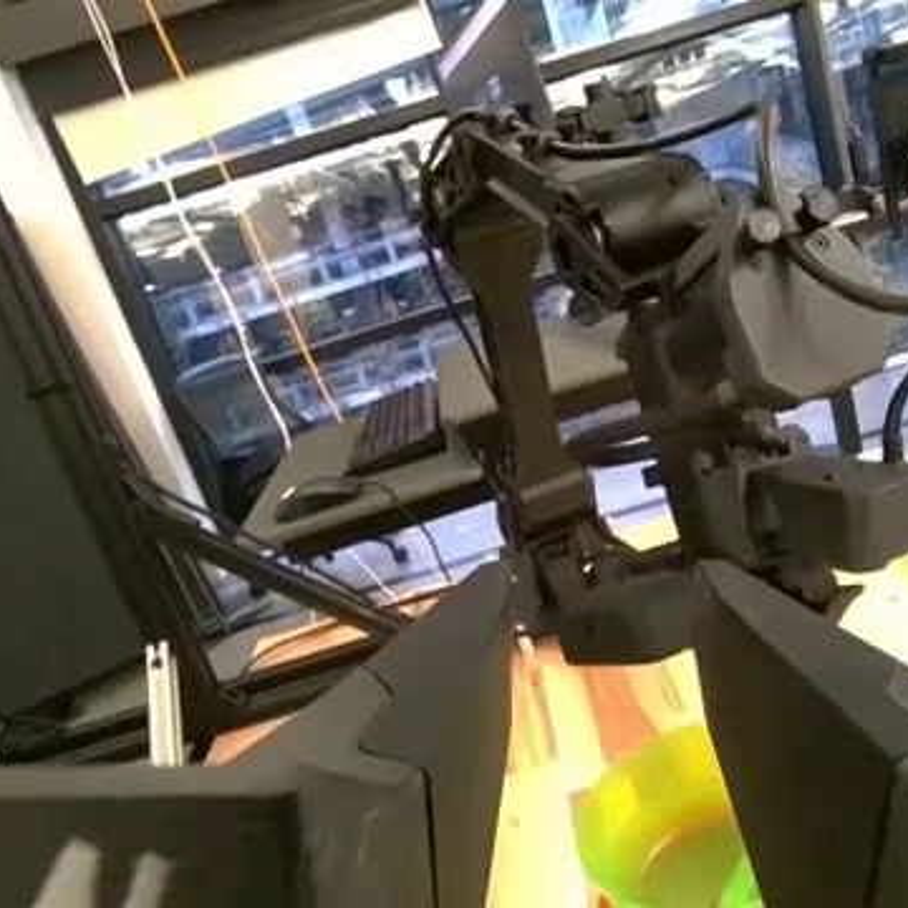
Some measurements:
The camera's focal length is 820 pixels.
Input: Sideways, where's the green bowl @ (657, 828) compared to the fingertips?
(a) left by 0.050m
(b) right by 0.050m
Output: b
Input: In the eye-in-hand camera, how far vertically is the green bowl from the gripper's approach line?
(a) down by 0.258m
(b) up by 0.258m
Output: a
Input: I need the approach-axis distance from the fingertips to the green bowl.
(a) 0.216m
(b) 0.057m
(c) 0.421m
(d) 0.111m
Output: a
